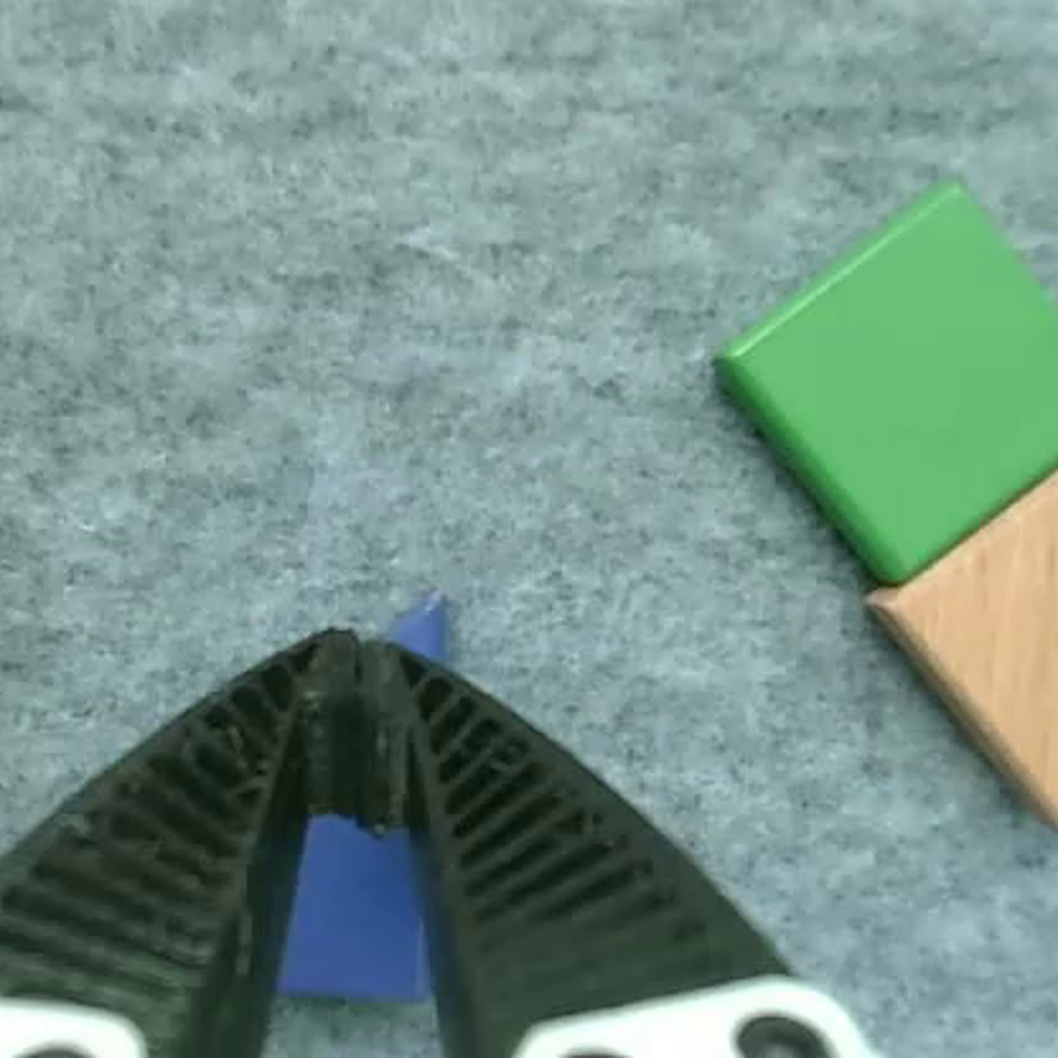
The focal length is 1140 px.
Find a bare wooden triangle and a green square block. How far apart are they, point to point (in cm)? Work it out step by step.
Bare wooden triangle: at (995, 619), depth ≈ 13.5 cm
Green square block: at (921, 382), depth ≈ 13.5 cm
Gap in the image plane ≈ 2.9 cm
Depth gap = 13.5 - 13.5 = 0.0 cm
Total distance = sqrt(gap in the image plane^2 + depth gap^2) = sqrt(2.9^2 + 0.0^2) = 2.9 cm
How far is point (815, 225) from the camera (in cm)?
14.4
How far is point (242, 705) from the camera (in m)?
0.111
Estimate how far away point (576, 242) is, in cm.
14.5
